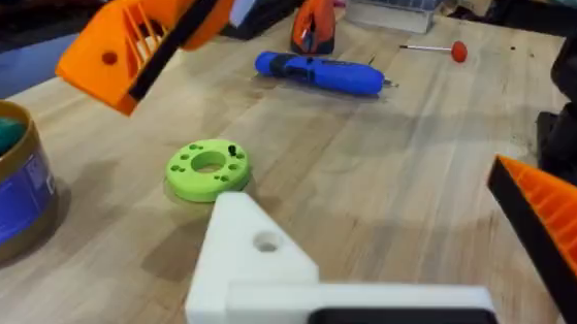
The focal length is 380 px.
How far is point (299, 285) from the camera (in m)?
0.103
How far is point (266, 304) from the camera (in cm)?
9.9
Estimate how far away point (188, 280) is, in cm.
31.6
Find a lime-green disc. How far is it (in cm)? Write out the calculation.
Pixel: (207, 169)
Endpoints: (166, 170), (249, 170)
Apparent size = 249 - 166 = 83 px
Real size ~ 8.6 cm
Depth = focal length * real size / apparent size = 380 * 8.6 / 83 = 39.4 cm
